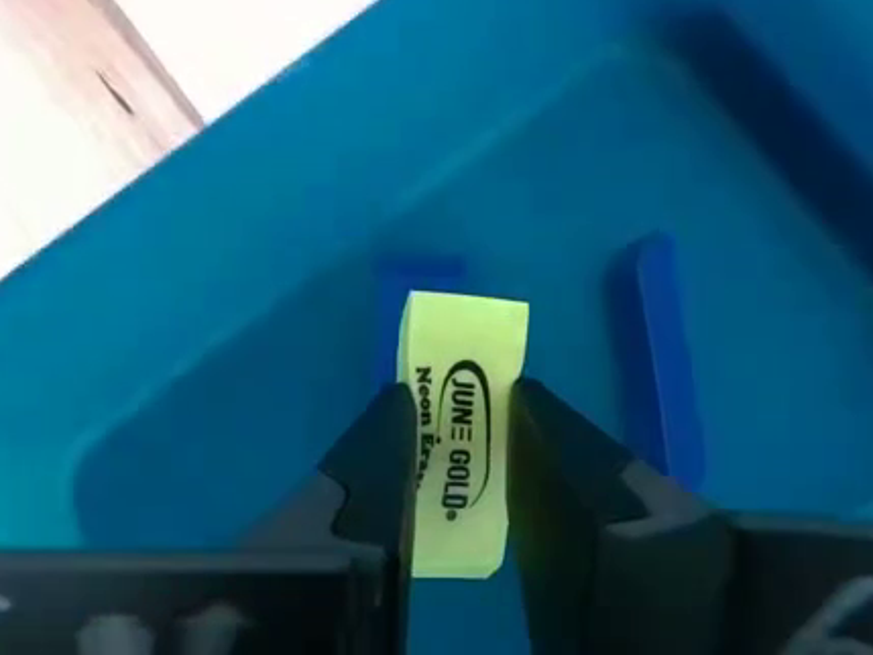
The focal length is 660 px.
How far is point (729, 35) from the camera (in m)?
0.131
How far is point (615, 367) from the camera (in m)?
0.141
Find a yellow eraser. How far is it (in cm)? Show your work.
Position in the image: (462, 336)
Edge pixels: (439, 576), (467, 295)
Size in pixels = sqrt((467 - 439)^2 + (576 - 295)^2) = 282 px
Actual size ≈ 4.5 cm
Depth = focal length * actual size / size in pixels = 660 * 4.5 / 282 = 10.5 cm
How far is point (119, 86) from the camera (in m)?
0.155
